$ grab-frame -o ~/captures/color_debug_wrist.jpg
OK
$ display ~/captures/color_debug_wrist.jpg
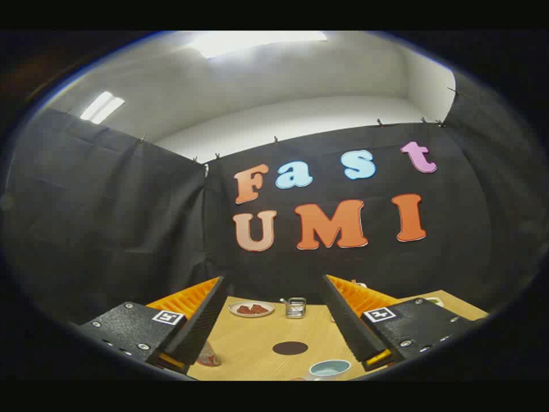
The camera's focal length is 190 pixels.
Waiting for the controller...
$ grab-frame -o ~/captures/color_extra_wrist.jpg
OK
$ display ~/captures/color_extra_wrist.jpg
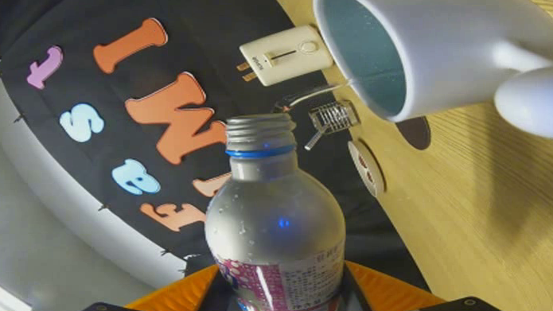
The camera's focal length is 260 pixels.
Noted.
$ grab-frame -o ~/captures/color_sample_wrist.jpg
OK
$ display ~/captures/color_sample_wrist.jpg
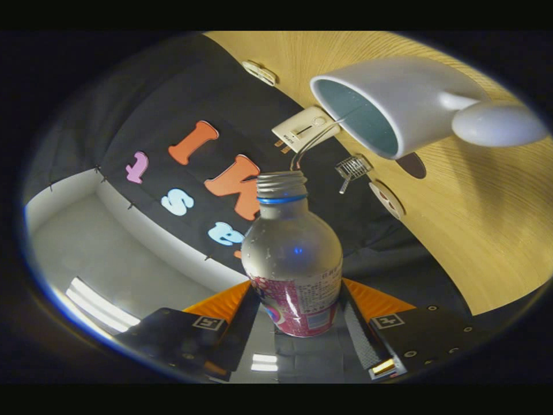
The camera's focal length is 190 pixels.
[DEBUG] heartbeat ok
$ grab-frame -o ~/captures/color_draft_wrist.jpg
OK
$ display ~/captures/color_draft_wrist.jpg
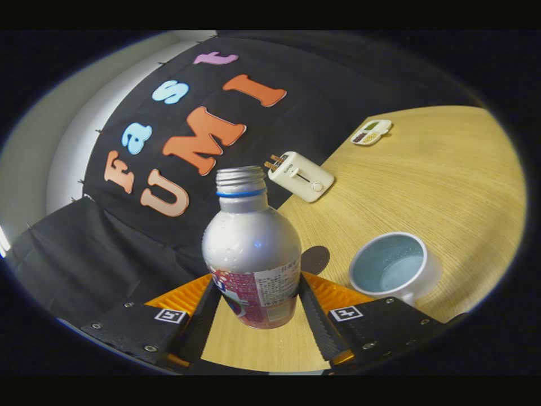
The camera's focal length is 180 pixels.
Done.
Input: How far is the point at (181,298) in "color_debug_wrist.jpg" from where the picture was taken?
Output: 9.5 cm
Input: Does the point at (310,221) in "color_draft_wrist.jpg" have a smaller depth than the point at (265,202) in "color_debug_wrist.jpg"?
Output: yes
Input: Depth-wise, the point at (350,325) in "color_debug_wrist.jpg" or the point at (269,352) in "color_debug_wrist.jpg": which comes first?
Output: the point at (350,325) in "color_debug_wrist.jpg"
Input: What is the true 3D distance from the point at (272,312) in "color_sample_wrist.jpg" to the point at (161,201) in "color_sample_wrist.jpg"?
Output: 107.3 cm
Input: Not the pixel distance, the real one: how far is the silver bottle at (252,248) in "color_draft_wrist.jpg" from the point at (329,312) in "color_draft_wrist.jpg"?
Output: 5.6 cm
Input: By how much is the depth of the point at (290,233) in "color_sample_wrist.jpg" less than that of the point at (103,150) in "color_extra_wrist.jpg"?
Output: 80.1 cm
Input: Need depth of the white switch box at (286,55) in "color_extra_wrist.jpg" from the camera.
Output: 44.6 cm
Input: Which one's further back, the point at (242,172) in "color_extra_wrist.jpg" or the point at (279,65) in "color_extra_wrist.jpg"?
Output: the point at (279,65) in "color_extra_wrist.jpg"
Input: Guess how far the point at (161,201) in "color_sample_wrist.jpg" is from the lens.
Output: 95.1 cm
